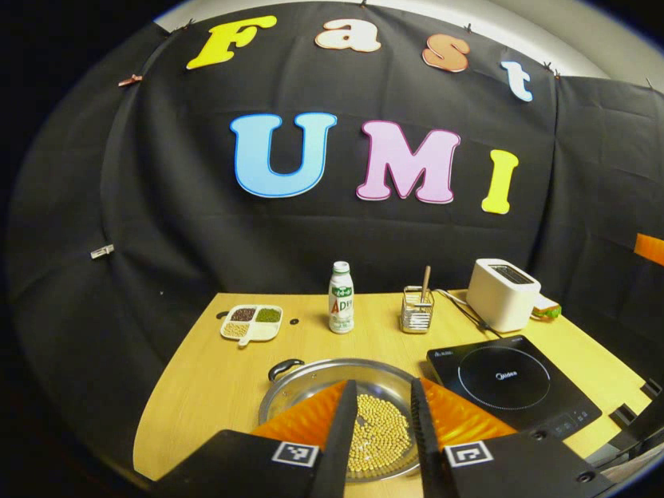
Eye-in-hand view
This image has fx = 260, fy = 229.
Now find how far the white toaster @ <504, 294> is from the shallow steel pot @ <305, 373>.
Around 20.1 inches.
How far from the wooden table @ <205, 387> is the sandwich @ <547, 310>?
Around 35.7 inches.
what is distance of the small white bottle @ <341, 298> to the camera
Around 23.0 inches.
Of the divided snack dish @ <251, 323> and the white toaster @ <504, 294>, which sits deeper in the scene?
The divided snack dish.
